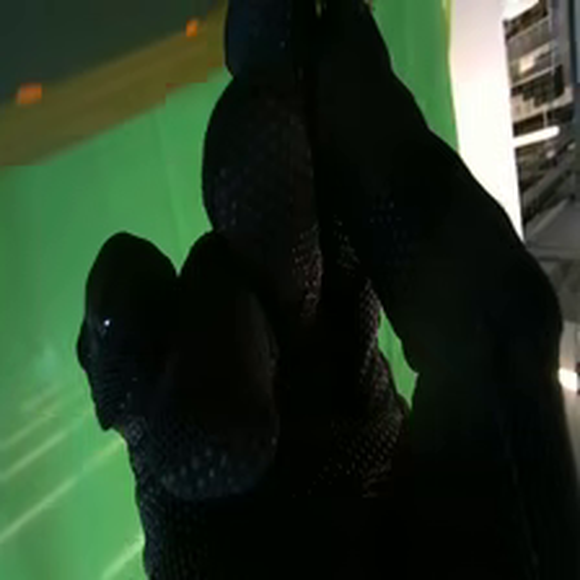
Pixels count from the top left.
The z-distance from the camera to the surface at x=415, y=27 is 93 cm.
